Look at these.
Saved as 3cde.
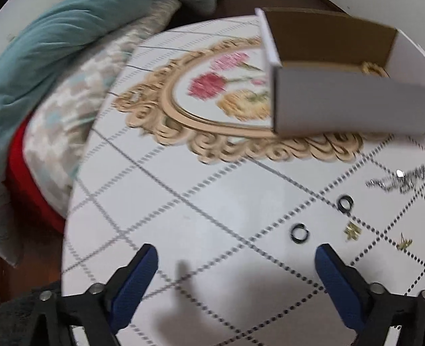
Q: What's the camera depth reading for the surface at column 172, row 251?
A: The depth is 14.7 cm.
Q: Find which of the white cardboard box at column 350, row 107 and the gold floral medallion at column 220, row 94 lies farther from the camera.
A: My answer is the gold floral medallion.
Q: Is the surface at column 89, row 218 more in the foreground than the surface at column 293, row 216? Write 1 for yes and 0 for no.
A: 0
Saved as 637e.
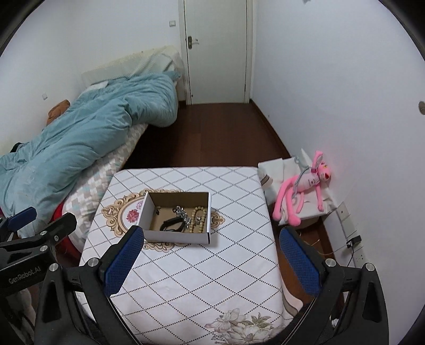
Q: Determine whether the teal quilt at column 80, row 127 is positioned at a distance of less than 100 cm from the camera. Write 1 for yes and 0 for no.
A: 1
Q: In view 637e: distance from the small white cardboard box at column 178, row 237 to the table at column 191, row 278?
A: Around 11.1 cm, point to point.
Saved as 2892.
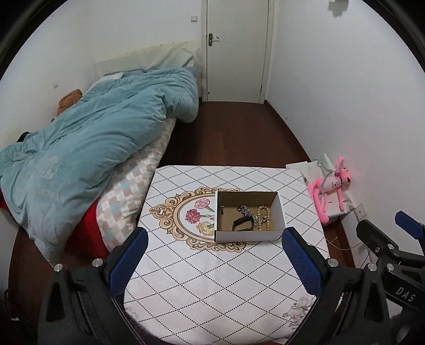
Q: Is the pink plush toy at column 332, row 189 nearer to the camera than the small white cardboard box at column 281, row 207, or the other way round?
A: Pretty sure it's the small white cardboard box.
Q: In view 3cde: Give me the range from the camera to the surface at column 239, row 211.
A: It's about 14.9 cm away.
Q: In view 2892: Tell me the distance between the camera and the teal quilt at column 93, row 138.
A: It's about 42.5 cm away.
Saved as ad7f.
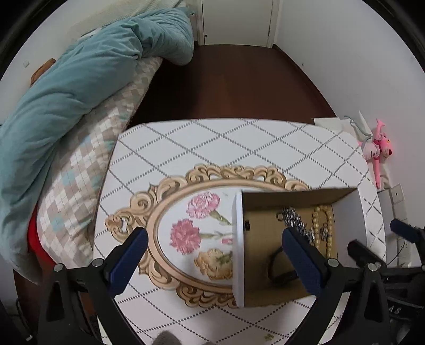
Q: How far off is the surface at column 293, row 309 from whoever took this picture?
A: That's 16.1 cm.
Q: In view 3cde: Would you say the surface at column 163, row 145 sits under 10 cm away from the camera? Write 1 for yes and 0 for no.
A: 0
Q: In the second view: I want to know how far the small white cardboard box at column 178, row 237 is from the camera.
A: 37.9 cm.
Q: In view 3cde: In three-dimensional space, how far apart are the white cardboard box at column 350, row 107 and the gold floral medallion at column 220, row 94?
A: Roughly 13.2 cm in a straight line.
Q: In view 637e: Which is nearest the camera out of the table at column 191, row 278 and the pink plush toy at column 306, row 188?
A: The table is the nearer one.
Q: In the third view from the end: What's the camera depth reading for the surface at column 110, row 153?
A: I'd estimate 68.1 cm.
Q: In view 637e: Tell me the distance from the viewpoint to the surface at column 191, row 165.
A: It's about 130.1 cm away.
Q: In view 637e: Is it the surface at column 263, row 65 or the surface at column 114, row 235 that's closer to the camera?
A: The surface at column 114, row 235 is the nearer one.
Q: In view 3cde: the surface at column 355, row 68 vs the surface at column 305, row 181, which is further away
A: The surface at column 355, row 68, it's more distant.
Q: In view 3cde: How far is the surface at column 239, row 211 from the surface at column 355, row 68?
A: Just about 23.0 cm.
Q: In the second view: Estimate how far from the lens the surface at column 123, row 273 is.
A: Roughly 7.2 cm from the viewpoint.
